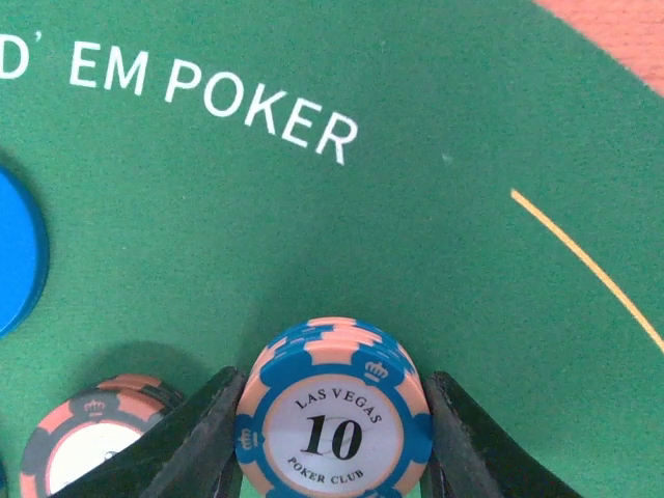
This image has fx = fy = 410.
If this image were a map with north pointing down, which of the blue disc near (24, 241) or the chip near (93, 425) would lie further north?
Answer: the chip
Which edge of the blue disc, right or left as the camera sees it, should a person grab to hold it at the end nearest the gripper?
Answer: right
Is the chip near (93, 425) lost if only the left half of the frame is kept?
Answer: no
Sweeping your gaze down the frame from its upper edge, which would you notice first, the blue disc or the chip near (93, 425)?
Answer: the blue disc
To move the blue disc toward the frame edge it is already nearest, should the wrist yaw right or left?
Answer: right
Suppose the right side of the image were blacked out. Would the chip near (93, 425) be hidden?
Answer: no
